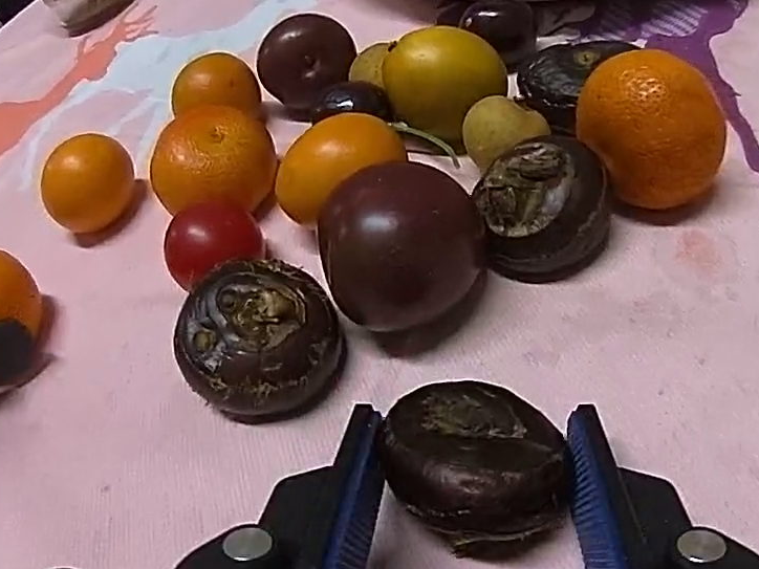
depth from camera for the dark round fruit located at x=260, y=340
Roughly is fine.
~14 cm.

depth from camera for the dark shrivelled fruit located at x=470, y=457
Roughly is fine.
~10 cm.

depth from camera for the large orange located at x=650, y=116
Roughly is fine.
~15 cm.

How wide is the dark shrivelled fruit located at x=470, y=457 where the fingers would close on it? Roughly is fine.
~3 cm.

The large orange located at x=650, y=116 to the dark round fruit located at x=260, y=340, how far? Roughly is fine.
~11 cm.

